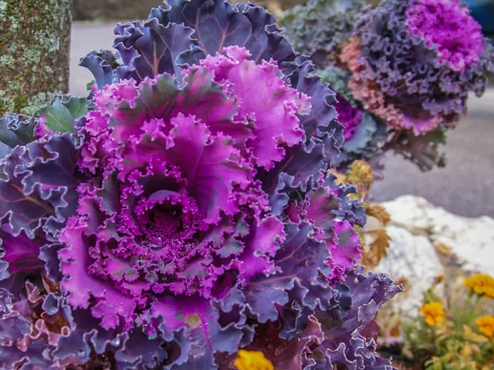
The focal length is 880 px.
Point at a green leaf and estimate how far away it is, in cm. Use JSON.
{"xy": [64, 113], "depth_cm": 71.6}
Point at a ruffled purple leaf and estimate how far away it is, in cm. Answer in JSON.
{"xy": [3, 145], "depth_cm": 71.7}
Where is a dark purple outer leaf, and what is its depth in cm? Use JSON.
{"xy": [34, 185], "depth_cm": 65.1}
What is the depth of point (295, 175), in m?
0.696
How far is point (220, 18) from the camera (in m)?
0.735
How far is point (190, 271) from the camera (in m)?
0.671
